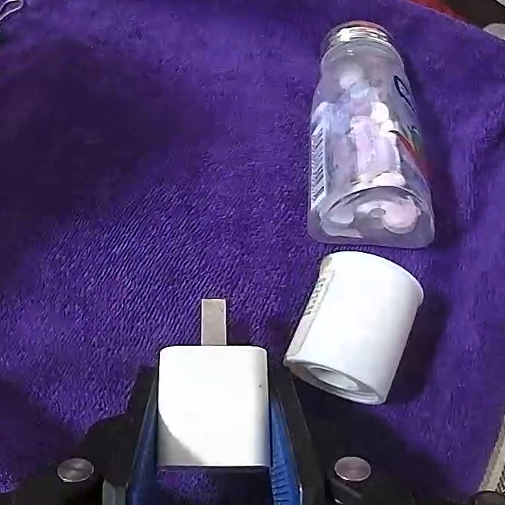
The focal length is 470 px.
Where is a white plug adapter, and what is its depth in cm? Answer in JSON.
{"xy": [210, 384], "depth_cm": 10.4}
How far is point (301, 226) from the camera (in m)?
0.148
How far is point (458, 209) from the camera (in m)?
0.143
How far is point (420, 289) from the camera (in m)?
0.111
